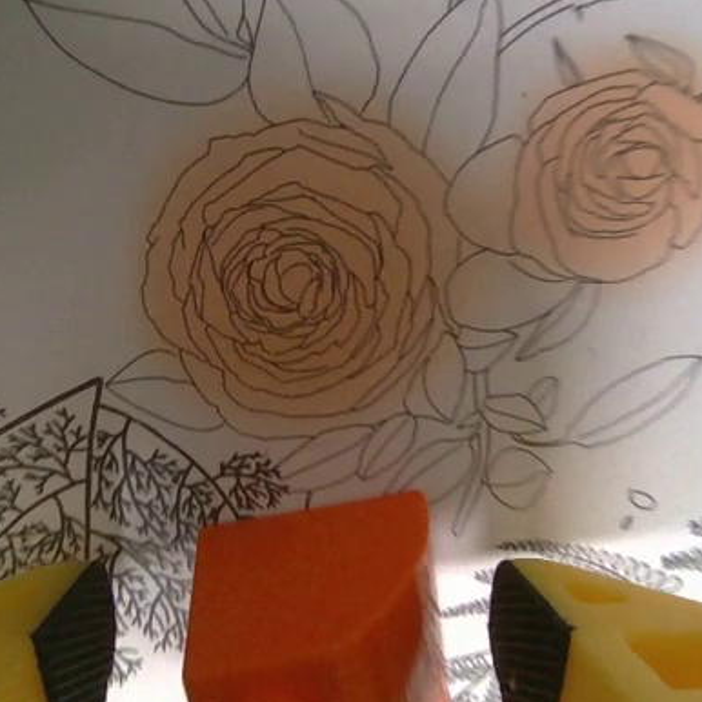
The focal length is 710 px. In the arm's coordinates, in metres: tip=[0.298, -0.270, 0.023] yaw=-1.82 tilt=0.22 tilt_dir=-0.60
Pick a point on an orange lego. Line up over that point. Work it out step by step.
Orange lego: pixel (310, 624)
Going straight down, the gripper lands at: (301, 593)
Error right in the picture ~ 0.000 m
Error up in the picture ~ 0.008 m (as if seen from straight overhead; perspective puts the point's pixel below the landing spot)
Picture right, in the arm's axes = (cos(yaw), sin(yaw)) = (cos(-1.82), sin(-1.82)) = (-0.247, -0.969)
Picture up, in the arm's axes = (-sin(yaw), cos(yaw)) = (0.969, -0.247)
Move = error right * picture right + error up * picture up = 0.000 * (-0.247, -0.969) + 0.008 * (0.969, -0.247) = (0.008, -0.002) m
New position = tip + move = (0.298, -0.270) + (0.008, -0.002) = (0.306, -0.272) m
Length of the move = sqrt(0.008**2 + (-0.002)**2) = 0.008 m
Already lined up (within 0.02 m)? 0.008 < 0.02, so yes
